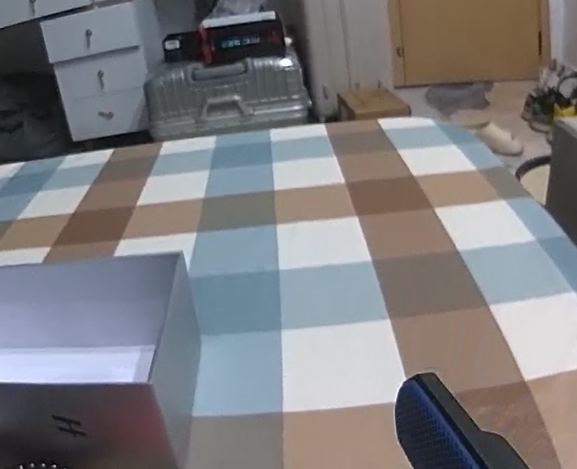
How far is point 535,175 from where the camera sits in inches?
32.52

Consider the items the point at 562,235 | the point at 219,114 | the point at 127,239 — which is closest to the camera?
the point at 562,235

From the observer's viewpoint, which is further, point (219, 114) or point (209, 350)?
point (219, 114)

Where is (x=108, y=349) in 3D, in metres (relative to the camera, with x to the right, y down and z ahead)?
(-0.104, 0.069, 0.289)

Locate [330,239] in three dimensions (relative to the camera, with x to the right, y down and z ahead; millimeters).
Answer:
(30, 4, 381)

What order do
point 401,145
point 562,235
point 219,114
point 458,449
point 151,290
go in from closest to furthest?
1. point 458,449
2. point 151,290
3. point 562,235
4. point 401,145
5. point 219,114

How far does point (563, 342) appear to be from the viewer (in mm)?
264

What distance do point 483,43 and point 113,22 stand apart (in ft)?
5.155

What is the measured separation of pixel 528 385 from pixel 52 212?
16.95 inches

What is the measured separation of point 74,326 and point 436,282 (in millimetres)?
224

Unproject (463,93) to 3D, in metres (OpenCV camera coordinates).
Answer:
(0.752, -0.574, 2.064)

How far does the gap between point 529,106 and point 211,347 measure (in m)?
1.753

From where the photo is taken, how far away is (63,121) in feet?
6.005

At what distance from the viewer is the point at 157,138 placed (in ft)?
4.991

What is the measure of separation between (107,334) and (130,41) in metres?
1.537

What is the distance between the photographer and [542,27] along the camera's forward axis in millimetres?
2077

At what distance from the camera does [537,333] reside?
273 mm

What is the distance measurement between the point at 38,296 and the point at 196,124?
1.285 metres

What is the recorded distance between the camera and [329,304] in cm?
31.7

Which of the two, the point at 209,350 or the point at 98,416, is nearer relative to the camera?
the point at 98,416

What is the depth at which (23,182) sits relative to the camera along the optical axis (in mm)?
548

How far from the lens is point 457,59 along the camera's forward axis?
215.5 cm

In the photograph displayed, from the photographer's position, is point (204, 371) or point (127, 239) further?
point (127, 239)
